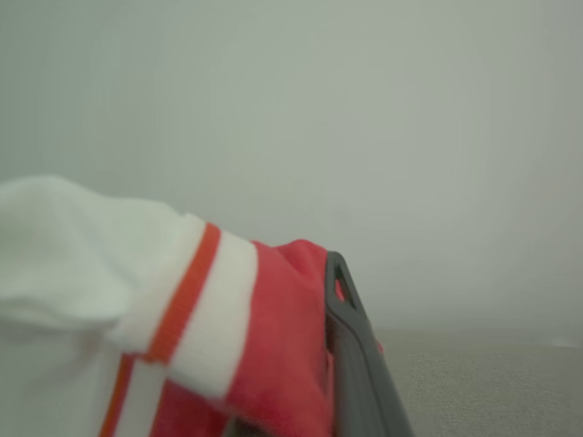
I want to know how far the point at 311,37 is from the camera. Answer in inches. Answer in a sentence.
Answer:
The point at 311,37 has a depth from the camera of 21.1 inches.
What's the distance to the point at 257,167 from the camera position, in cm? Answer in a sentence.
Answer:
From the viewpoint of this photo, the point at 257,167 is 62.6 centimetres away.
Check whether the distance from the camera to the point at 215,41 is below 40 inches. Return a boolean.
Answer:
true
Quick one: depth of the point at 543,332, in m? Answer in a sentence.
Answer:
In camera coordinates, the point at 543,332 has a depth of 0.590 metres.
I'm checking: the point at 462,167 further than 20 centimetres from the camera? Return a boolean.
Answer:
true
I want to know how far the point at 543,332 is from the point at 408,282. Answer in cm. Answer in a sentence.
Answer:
The actual distance between the point at 543,332 and the point at 408,282 is close to 31.9 centimetres.
